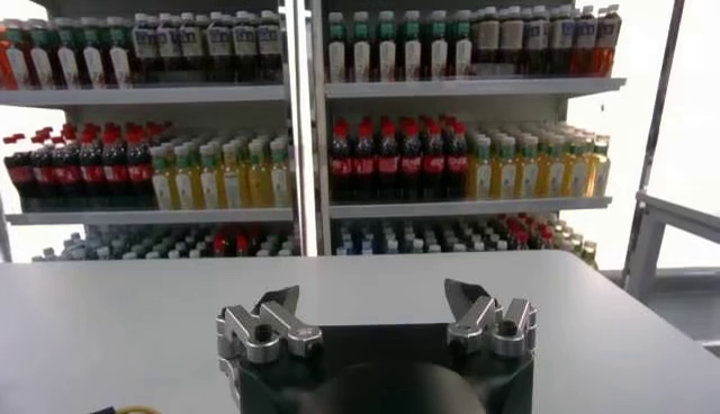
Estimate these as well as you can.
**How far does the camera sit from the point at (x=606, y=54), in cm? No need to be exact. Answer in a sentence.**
The camera sees the point at (x=606, y=54) at a depth of 108 cm.

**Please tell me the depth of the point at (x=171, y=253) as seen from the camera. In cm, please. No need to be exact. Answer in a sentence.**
Seen from the camera, the point at (x=171, y=253) lies at a depth of 119 cm.

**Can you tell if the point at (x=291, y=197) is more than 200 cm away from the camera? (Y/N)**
N.

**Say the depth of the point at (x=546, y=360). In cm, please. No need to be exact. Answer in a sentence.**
The distance from the camera to the point at (x=546, y=360) is 37 cm.

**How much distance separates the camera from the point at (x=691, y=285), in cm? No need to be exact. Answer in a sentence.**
Along the camera's viewing axis, the point at (x=691, y=285) is 196 cm out.

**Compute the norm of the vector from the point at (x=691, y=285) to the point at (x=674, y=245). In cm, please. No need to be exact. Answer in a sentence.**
Measured point to point, the point at (x=691, y=285) and the point at (x=674, y=245) are 24 cm apart.

